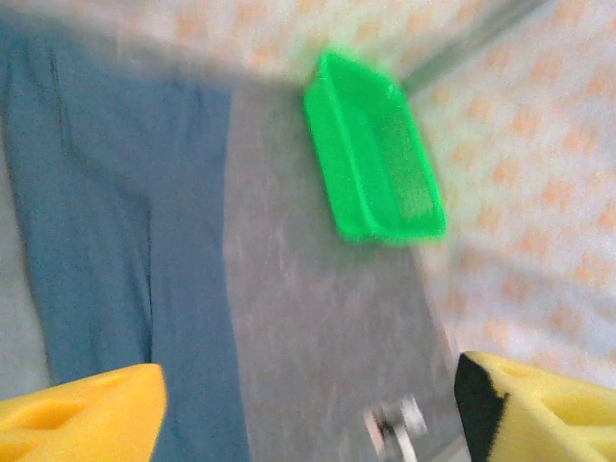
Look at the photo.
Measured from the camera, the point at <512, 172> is 0.71 m away.
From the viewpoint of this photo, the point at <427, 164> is 0.78 m away.
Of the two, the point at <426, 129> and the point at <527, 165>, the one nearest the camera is the point at <527, 165>.
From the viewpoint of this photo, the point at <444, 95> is 0.80 m away.
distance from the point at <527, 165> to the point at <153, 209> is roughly 0.64 m
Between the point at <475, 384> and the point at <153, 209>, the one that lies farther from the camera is the point at <153, 209>.
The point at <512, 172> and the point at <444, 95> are 0.22 m apart.
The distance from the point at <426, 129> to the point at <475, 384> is 0.83 m.
